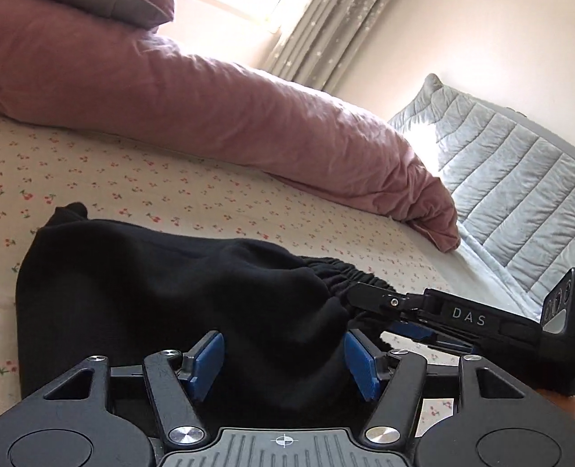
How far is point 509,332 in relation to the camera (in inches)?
6.63

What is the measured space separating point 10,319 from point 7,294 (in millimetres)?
24

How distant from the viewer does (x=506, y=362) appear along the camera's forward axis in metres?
0.17

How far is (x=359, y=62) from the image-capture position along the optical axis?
2388mm

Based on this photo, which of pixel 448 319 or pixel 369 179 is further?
pixel 369 179

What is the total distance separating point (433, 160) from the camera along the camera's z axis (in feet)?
4.89

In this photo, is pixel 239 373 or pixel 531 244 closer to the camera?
pixel 239 373

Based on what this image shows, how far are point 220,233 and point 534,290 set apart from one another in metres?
1.11

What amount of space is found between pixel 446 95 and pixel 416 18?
922 millimetres

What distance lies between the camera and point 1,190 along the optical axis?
0.26 m

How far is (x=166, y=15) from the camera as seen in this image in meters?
0.45

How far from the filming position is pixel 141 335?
0.17 m

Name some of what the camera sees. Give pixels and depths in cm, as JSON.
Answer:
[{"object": "bed", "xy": [61, 161], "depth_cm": 35.8}]

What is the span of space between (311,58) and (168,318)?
2516 mm

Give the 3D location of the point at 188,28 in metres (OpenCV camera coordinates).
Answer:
(-0.685, -1.444, 1.961)

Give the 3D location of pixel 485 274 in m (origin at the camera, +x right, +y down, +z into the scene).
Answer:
(0.698, 0.133, 1.032)

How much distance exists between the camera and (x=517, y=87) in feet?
4.21

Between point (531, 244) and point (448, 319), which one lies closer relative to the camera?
point (448, 319)
